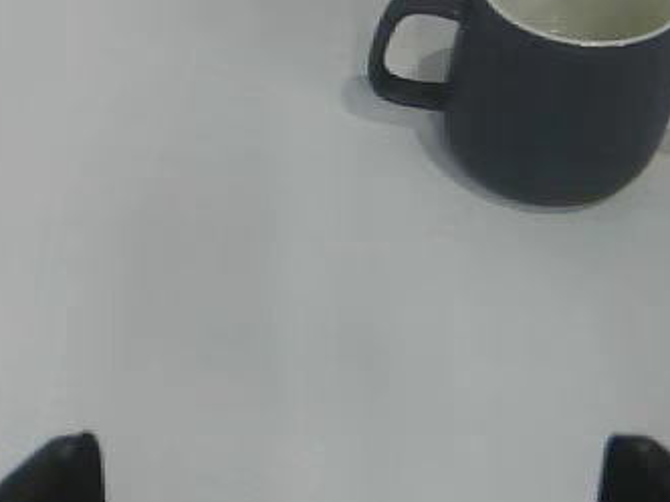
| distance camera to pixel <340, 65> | 45.6 centimetres. |
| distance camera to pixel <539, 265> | 37.6 centimetres. |
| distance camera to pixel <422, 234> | 38.4 centimetres. |
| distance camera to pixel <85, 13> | 47.8 centimetres. |
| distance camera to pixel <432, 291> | 36.5 centimetres. |
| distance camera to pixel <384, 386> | 33.7 centimetres. |
